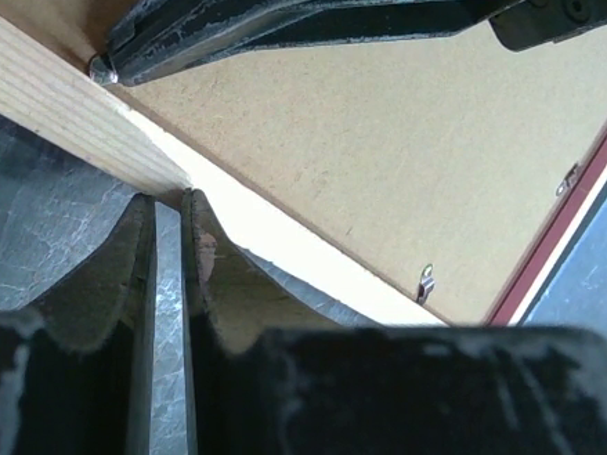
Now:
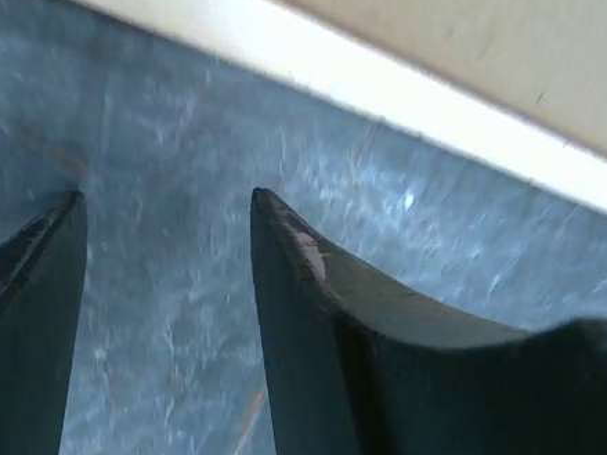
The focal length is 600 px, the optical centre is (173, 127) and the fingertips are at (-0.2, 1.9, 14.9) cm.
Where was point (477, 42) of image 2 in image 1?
[314, 186]
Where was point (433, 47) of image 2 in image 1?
[284, 187]
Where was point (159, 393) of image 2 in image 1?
out of view
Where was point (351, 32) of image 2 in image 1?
[229, 172]
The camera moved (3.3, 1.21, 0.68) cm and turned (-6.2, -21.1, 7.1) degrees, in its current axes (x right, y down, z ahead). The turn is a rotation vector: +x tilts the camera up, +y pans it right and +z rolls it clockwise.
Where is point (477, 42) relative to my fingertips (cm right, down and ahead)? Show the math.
In image 1: (314, 186)
Lens distortion: small
With the camera's turn undone = (314, 186) rotated by (6.2, 21.1, -7.1) degrees = (585, 89)
Shift in x = 585 - 477 = 108 px
Pixels from centre = 585 - 173 = 412 px
Depth = (focal length · move right - pixels from centre · move ahead) / shift = (600 · 3.3 - 412 · 0.68) / 108 = (1980 - 280.16) / 108 = 1699.84 / 108 = 15.7 cm
Right of the camera = (x - centre x) · depth / focal length = (477 - 173) · 15.7 / 600 = 8.0 cm
Down from the camera = (y - centre y) · depth / focal length = (42 - 127) · 15.7 / 600 = -2.2 cm
Offset = (right, down, depth) - fingertips = (8.0, -2.2, 15.7) - (-0.2, 1.9, 14.9) = (8.2, -4.1, 0.8) cm
Would the fingertips close on that exact spot? no
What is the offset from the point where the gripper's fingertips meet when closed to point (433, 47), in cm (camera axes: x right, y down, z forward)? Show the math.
In image 1: (284, 187)
Lens distortion: small
With the camera's turn undone = (284, 187) rotated by (6.2, 21.1, -7.1) degrees = (544, 94)
Shift in x = 544 - 433 = 111 px
Pixels from centre = 544 - 173 = 371 px
Depth = (focal length · move right - pixels from centre · move ahead) / shift = (600 · 3.3 - 371 · 0.68) / 111 = (1980 - 252.28) / 111 = 1727.72 / 111 = 15.6 cm
Right of the camera = (x - centre x) · depth / focal length = (433 - 173) · 15.6 / 600 = 6.8 cm
Down from the camera = (y - centre y) · depth / focal length = (47 - 127) · 15.6 / 600 = -2.1 cm
Offset = (right, down, depth) - fingertips = (6.8, -2.1, 15.6) - (-0.2, 1.9, 14.9) = (7.0, -4.0, 0.7) cm
Would the fingertips close on that exact spot? no
